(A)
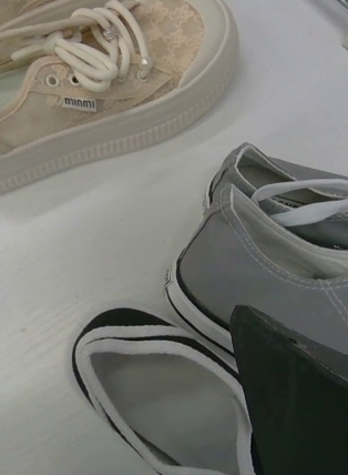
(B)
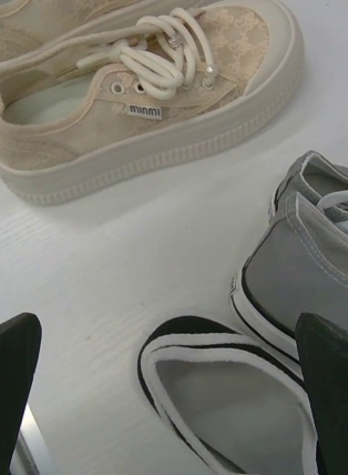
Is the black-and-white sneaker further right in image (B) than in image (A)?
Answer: yes
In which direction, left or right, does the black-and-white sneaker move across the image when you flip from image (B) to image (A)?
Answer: left
